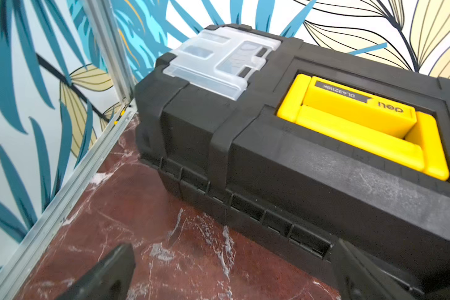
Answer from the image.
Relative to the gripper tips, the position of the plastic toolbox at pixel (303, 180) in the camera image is higher.
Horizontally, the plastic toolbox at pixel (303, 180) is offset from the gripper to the right.
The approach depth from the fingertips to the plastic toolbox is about 5.7 centimeters.
